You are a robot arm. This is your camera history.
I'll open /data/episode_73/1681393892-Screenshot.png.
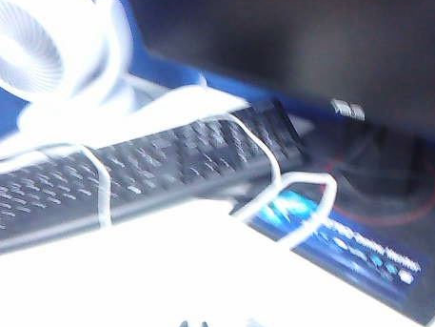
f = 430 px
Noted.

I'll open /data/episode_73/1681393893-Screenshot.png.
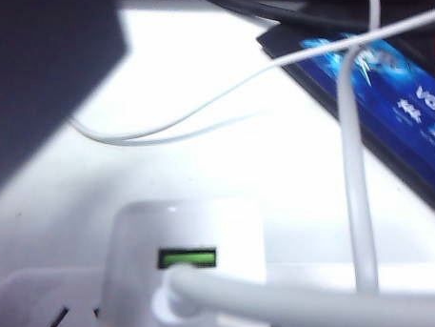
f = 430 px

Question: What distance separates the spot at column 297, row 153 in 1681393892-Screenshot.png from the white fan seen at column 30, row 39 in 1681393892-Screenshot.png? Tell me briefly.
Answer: Best guess: 44.9 cm.

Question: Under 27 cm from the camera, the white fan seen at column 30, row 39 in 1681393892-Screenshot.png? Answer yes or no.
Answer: No

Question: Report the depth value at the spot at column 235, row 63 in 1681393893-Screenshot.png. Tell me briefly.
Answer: Roughly 26.4 cm from the viewpoint.

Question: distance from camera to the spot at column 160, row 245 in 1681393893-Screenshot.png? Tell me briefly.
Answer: Roughly 9.0 cm from the viewpoint.

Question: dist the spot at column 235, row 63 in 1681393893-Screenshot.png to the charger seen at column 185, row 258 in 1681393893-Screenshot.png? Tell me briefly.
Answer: Roughly 19.4 cm in a straight line.

